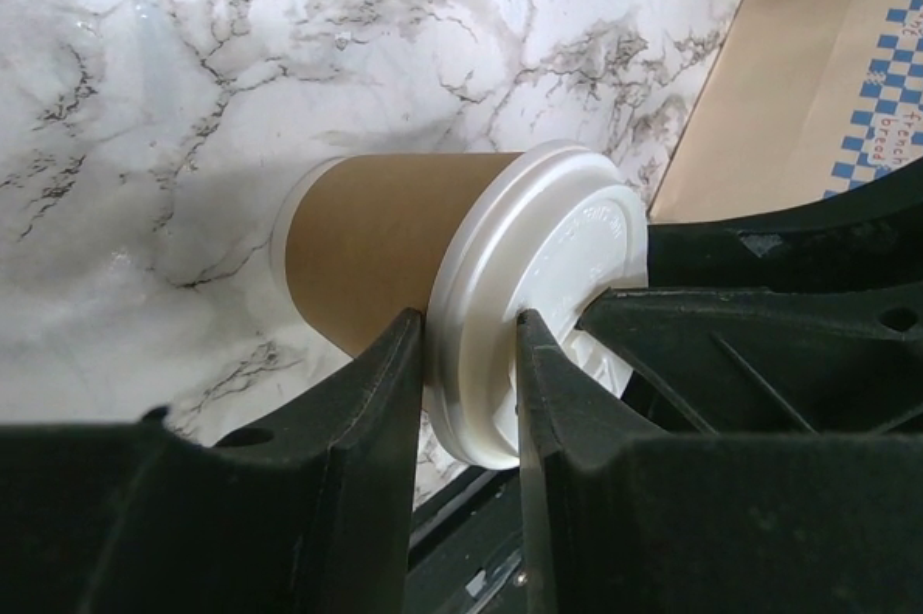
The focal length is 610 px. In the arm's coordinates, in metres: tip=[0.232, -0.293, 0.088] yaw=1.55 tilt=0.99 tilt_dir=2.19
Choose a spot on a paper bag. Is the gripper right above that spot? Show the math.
Paper bag: pixel (850, 72)
Going straight down, the gripper lands at: (306, 263)
Error right in the picture ~ 0.397 m
Error up in the picture ~ 0.039 m
Picture right, in the arm's axes = (cos(yaw), sin(yaw)) = (cos(1.55), sin(1.55)) = (0.021, 1.000)
Picture up, in the arm's axes = (-sin(yaw), cos(yaw)) = (-1.000, 0.021)
Move = error right * picture right + error up * picture up = 0.397 * (0.021, 1.000) + 0.039 * (-1.000, 0.021) = (-0.031, 0.398) m
New position = tip + move = (0.232, -0.293) + (-0.031, 0.398) = (0.201, 0.105) m
Length of the move = sqrt((-0.031)**2 + 0.398**2) = 0.399 m
Lined up (within 0.02 m)? 0.399 >= 0.02, so no
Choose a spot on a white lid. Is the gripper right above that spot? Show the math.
White lid: pixel (554, 234)
Going straight down, the gripper lands at: (306, 263)
Error right in the picture ~ 0.015 m
Error up in the picture ~ 0.022 m
Picture right, in the arm's axes = (cos(yaw), sin(yaw)) = (cos(1.55), sin(1.55)) = (0.021, 1.000)
Picture up, in the arm's axes = (-sin(yaw), cos(yaw)) = (-1.000, 0.021)
Move = error right * picture right + error up * picture up = 0.015 * (0.021, 1.000) + 0.022 * (-1.000, 0.021) = (-0.022, 0.015) m
New position = tip + move = (0.232, -0.293) + (-0.022, 0.015) = (0.210, -0.278) m
Length of the move = sqrt((-0.022)**2 + 0.015**2) = 0.027 m
Lined up (within 0.02 m)? 0.027 >= 0.02, so no
